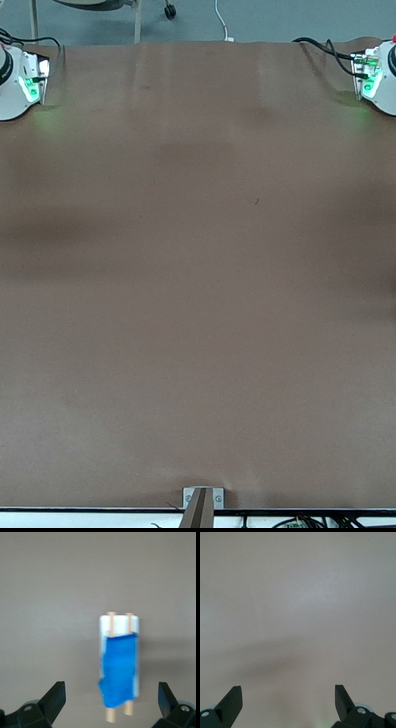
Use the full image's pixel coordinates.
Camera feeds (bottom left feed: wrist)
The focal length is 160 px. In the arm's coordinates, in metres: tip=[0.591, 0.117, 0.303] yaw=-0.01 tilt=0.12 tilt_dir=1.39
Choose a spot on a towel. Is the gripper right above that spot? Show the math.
Towel: pixel (119, 668)
Where the gripper would land: (115, 663)
Error right in the picture ~ 0.008 m
Error up in the picture ~ -0.012 m
Picture right, in the arm's axes = (cos(yaw), sin(yaw)) = (cos(-0.01), sin(-0.01)) = (1.000, -0.010)
Picture up, in the arm's axes = (-sin(yaw), cos(yaw)) = (0.010, 1.000)
Move = error right * picture right + error up * picture up = 0.008 * (1.000, -0.010) + (-0.012) * (0.010, 1.000) = (0.008, -0.012) m
New position = tip + move = (0.591, 0.117) + (0.008, -0.012) = (0.599, 0.105) m
Length of the move = sqrt(0.008**2 + (-0.012)**2) = 0.014 m
Lined up (within 0.02 m)? 0.014 < 0.02, so yes
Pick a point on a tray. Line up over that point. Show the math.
Tray: pixel (118, 620)
Where the gripper would land: (115, 663)
Error right in the picture ~ 0.008 m
Error up in the picture ~ 0.101 m
Picture right, in the arm's axes = (cos(yaw), sin(yaw)) = (cos(-0.01), sin(-0.01)) = (1.000, -0.010)
Picture up, in the arm's axes = (-sin(yaw), cos(yaw)) = (0.010, 1.000)
Move = error right * picture right + error up * picture up = 0.008 * (1.000, -0.010) + 0.101 * (0.010, 1.000) = (0.009, 0.101) m
New position = tip + move = (0.591, 0.117) + (0.009, 0.101) = (0.600, 0.218) m
Length of the move = sqrt(0.009**2 + 0.101**2) = 0.101 m
Lined up before the move (within 0.02 m)? 0.101 >= 0.02, so no
